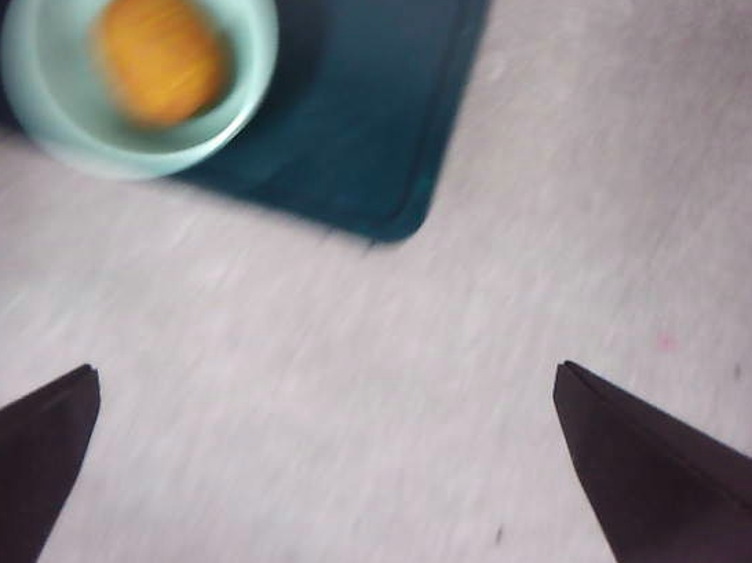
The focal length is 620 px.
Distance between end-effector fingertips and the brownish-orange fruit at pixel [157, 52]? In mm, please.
Estimated at 233 mm.
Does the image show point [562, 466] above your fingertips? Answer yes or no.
No.
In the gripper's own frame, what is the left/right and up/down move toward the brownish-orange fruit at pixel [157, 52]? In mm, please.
It's 83 mm to the left and 45 mm up.
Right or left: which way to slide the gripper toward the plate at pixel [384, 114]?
Right.
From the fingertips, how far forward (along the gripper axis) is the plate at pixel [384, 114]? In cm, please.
About 23.4 cm.
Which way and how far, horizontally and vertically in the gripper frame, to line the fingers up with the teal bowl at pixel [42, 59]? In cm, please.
The in-plane displacement from the gripper axis to the teal bowl at pixel [42, 59] amounts to 13.9 cm to the left and 4.2 cm up.
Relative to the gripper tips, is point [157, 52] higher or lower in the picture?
Point [157, 52] is higher in the picture.
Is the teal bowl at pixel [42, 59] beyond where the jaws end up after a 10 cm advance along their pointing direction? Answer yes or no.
yes
